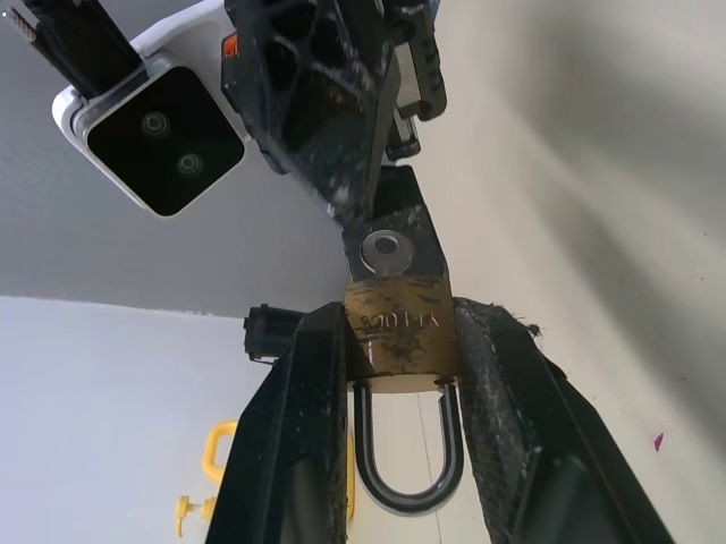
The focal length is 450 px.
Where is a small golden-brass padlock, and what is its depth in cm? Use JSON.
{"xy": [399, 314], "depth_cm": 9.2}
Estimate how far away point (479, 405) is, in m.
0.077
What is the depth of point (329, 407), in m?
0.065
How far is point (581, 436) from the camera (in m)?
0.061
